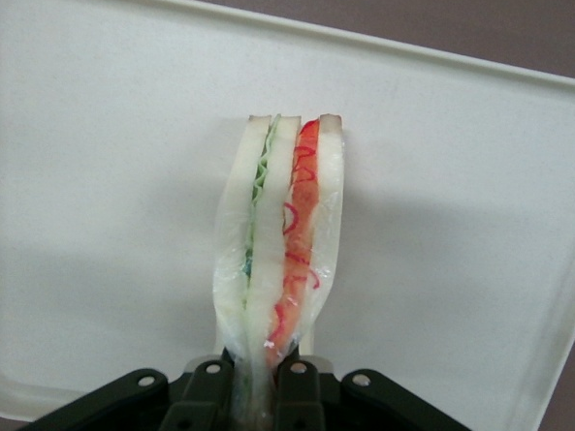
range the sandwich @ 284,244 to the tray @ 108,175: 14 centimetres
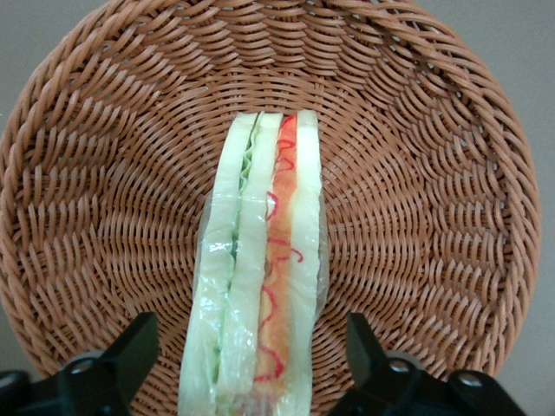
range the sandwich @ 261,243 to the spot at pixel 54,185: 14 centimetres
